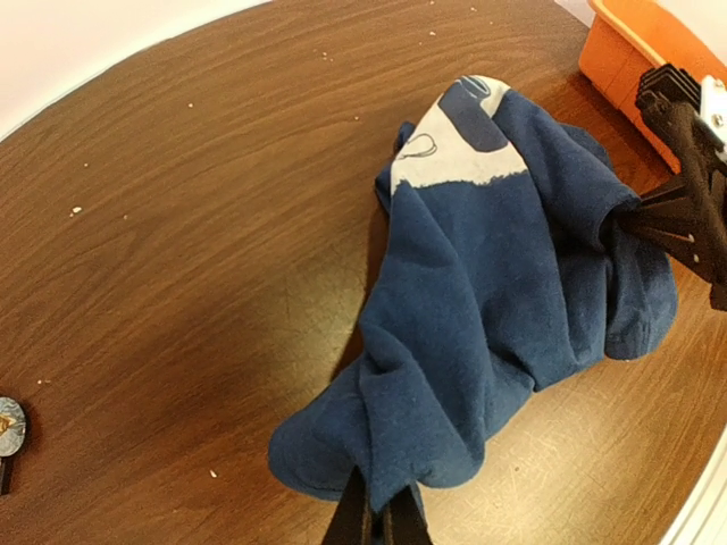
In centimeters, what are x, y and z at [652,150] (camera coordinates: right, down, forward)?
(34.9, -16.6, 37.0)

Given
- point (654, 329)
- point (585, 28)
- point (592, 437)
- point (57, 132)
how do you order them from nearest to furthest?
point (654, 329) → point (592, 437) → point (57, 132) → point (585, 28)

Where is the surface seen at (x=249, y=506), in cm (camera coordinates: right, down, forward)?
(-7.6, 13.7, 20.0)

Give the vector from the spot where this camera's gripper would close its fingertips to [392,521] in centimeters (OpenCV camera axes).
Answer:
(0.3, -0.6, -2.7)

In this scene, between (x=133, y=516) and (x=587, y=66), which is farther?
(x=587, y=66)

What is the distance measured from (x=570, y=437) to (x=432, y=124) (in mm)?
242

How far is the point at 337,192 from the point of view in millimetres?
283

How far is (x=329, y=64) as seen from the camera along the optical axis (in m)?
0.336

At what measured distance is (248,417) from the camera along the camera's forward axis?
0.220 m

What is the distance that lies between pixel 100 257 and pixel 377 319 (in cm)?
22.3

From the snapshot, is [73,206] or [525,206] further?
[73,206]

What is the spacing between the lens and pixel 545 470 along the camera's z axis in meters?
0.229

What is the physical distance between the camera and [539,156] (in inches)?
9.48

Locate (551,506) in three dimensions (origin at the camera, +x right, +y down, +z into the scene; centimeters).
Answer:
(12.7, 15.8, 22.0)

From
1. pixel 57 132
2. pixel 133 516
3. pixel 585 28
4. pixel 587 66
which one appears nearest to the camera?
pixel 133 516

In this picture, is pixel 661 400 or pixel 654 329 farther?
pixel 661 400

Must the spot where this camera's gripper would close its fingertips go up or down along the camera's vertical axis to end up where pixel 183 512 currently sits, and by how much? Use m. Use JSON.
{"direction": "down", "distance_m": 0.091}

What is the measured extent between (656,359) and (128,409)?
41.7 cm

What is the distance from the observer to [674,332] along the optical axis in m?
0.283

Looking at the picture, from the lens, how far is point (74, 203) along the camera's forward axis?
0.252m

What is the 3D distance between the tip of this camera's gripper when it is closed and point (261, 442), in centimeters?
14.8

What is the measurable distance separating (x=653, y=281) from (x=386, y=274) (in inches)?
7.44

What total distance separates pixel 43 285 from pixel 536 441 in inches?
15.38

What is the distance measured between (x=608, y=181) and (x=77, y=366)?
383mm

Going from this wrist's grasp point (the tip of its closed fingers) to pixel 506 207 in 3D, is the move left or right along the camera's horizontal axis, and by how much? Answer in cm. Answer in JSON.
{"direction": "right", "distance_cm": 8.2}

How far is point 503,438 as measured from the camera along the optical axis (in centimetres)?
23.4

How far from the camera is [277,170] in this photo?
0.284 m
